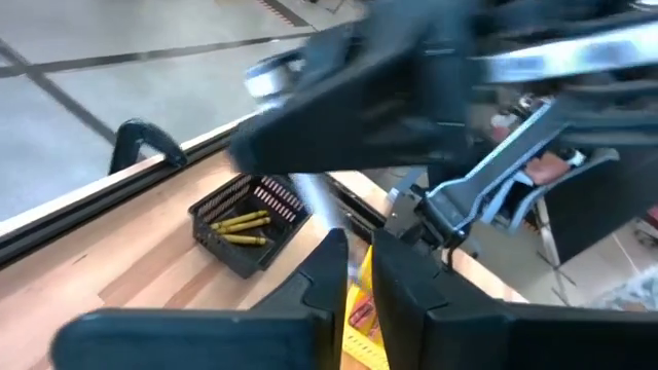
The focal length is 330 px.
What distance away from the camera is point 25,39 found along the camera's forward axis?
5.722 feet

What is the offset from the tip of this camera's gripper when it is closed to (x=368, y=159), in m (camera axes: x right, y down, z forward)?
(0.002, -0.028, 0.001)

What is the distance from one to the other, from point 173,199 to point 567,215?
363.1 cm

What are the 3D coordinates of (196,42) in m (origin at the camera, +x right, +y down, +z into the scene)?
(-1.089, -1.177, 2.680)

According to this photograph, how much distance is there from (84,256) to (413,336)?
0.383 metres

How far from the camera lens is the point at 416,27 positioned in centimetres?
10.8

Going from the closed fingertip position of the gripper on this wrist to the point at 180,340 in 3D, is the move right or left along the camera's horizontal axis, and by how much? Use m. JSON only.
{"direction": "left", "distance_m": 0.026}

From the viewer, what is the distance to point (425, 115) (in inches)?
4.69

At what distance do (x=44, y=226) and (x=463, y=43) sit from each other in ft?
1.324

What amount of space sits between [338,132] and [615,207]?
3.488m

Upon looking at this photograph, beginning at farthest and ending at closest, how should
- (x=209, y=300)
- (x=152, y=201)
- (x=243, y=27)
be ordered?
(x=243, y=27), (x=152, y=201), (x=209, y=300)

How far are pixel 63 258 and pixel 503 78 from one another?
403mm

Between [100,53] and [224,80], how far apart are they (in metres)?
0.773

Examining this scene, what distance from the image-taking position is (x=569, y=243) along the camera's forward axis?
301.5cm

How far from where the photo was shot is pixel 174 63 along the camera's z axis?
90.84 inches

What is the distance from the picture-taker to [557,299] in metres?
2.634

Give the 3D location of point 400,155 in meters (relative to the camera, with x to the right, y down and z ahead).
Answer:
(0.024, -0.011, 0.115)

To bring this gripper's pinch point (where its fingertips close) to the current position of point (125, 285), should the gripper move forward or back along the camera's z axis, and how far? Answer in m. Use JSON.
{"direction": "forward", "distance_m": 0.229}

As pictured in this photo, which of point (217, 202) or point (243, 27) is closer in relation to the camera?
point (217, 202)

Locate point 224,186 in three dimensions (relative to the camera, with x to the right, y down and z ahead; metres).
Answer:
(-0.138, -0.002, 0.432)

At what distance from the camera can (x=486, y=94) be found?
117 millimetres

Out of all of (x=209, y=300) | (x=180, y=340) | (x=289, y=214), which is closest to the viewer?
(x=180, y=340)

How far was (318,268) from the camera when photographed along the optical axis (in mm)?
75

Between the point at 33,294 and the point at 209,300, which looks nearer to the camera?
the point at 33,294

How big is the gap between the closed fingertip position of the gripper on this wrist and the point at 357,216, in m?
0.499

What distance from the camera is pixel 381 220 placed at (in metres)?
0.624

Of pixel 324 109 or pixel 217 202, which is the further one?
pixel 217 202
